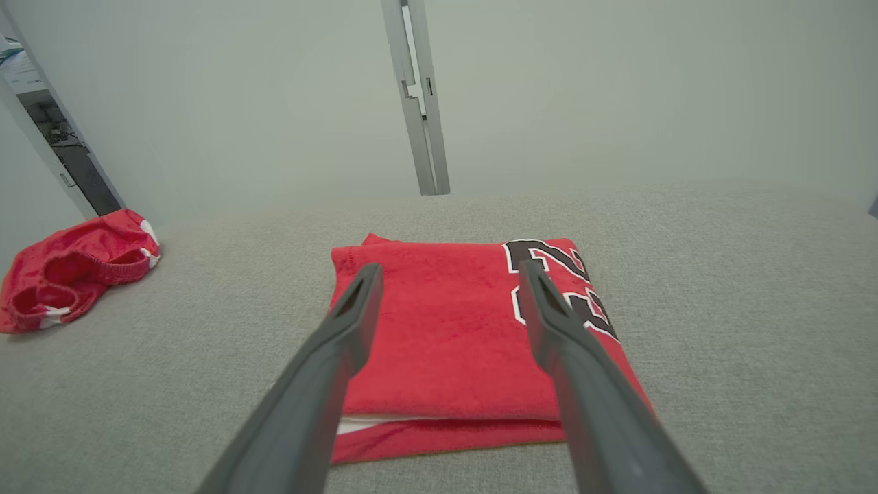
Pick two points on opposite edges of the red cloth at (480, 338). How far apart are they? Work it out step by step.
Physical size ≈ 13.8 cm
Edge pixels: (471, 244), (492, 446)
Size in pixels = √((492 − 471)² + (446 − 244)²) = 203 px
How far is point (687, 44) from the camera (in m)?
0.598
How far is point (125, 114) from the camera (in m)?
0.887
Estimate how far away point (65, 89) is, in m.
0.879
